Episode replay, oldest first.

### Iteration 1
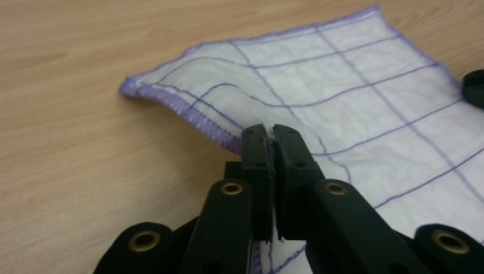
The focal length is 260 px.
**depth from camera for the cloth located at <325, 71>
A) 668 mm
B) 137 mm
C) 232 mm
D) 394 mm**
C

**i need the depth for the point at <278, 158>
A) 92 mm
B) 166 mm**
A


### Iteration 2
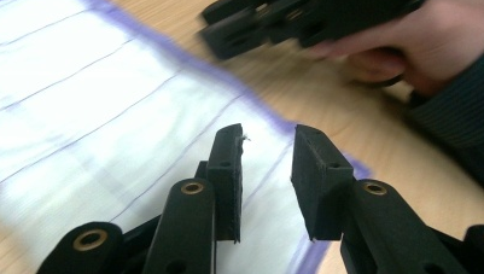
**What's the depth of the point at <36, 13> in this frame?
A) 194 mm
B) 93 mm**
A


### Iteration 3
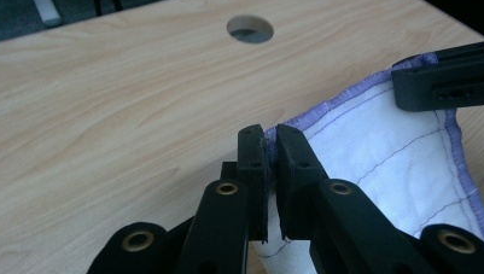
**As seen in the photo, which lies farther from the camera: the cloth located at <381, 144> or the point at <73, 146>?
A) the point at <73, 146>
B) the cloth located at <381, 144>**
A

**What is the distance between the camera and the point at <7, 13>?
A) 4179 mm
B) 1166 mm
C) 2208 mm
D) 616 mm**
B

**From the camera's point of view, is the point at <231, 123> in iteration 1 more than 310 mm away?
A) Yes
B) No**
B


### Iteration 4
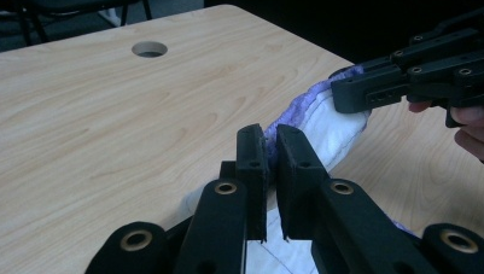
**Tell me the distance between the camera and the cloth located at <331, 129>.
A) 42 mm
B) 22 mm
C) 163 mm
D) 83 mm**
C

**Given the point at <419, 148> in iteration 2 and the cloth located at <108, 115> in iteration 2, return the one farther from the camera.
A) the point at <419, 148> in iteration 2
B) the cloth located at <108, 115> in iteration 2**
A

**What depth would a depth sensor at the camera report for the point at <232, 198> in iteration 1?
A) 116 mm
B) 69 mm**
B


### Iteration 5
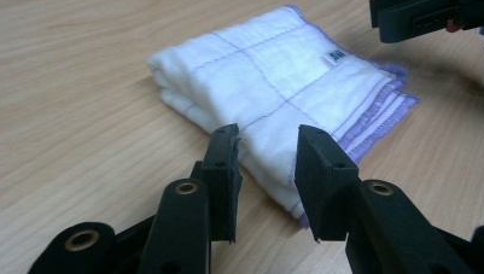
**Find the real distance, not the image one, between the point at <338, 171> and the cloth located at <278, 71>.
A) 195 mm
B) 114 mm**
B

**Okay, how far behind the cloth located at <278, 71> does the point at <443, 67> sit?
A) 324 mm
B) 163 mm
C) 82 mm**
C

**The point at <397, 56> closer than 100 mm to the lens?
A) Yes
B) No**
B

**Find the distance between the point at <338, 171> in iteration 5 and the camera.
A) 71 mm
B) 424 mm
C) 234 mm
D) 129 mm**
A

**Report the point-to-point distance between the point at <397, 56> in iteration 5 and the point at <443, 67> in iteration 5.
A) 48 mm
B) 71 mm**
A

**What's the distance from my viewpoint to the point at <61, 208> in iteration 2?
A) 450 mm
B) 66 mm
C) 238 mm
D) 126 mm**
D

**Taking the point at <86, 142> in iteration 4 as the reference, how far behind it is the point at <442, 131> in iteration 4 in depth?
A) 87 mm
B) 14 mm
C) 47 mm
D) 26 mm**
A

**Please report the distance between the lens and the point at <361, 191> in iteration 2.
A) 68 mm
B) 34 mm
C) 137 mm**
A

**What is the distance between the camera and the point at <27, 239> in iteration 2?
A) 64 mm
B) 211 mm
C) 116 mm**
C

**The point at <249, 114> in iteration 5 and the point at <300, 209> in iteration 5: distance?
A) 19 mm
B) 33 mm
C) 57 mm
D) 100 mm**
C

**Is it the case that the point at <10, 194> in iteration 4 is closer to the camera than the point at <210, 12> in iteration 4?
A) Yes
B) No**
A

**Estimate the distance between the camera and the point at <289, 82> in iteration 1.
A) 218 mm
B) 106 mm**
A

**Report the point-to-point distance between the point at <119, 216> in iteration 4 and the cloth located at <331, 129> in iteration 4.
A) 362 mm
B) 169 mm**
B

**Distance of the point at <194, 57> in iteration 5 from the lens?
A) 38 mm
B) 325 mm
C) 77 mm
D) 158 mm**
D

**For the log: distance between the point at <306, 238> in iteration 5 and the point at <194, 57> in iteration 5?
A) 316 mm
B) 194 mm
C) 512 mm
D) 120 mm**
D

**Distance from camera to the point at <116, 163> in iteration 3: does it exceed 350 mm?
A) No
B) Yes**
A

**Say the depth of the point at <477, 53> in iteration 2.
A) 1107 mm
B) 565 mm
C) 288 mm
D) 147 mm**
D

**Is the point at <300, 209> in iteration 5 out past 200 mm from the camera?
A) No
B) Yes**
A

